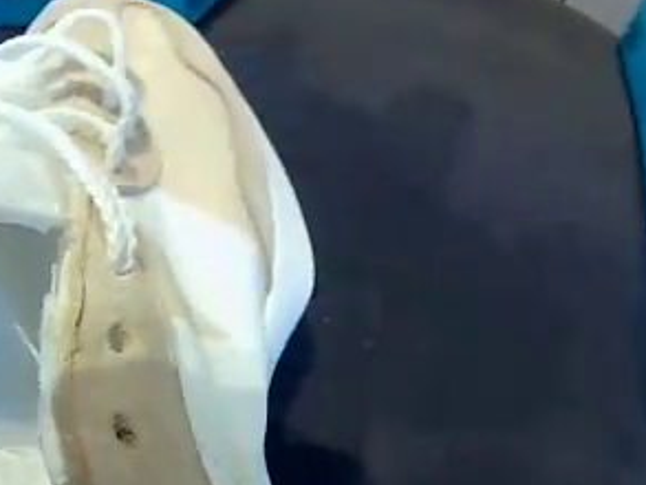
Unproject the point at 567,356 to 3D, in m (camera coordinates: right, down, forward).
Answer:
(0.157, 0.061, 0.258)

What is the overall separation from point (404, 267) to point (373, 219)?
0.035 m

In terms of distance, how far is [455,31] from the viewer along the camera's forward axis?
1.295ft

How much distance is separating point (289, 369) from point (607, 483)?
0.215 m

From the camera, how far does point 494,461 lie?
222 mm

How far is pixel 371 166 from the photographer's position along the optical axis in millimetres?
301

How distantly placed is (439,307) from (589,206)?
16.7 centimetres

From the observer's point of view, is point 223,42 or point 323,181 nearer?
point 323,181

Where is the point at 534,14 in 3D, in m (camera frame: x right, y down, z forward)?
(0.249, -0.267, 0.446)

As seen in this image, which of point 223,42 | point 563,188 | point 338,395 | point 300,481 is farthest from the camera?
point 223,42

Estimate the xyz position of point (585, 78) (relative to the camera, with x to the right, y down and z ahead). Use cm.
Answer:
(27.2, -17.8, 40.1)

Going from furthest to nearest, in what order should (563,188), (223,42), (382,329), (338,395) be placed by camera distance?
(223,42) → (563,188) → (382,329) → (338,395)

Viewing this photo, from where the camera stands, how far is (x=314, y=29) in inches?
14.50

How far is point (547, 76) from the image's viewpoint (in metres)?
0.387

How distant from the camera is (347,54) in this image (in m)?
0.356

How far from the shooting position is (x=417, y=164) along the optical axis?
1.009 feet

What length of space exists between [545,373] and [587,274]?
85 mm

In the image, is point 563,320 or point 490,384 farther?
point 563,320

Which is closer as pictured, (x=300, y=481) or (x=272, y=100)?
(x=300, y=481)

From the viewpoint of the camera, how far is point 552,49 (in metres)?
0.414

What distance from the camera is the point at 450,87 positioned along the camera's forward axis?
1.156ft

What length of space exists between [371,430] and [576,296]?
6.65 inches

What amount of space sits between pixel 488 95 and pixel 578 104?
0.348 ft
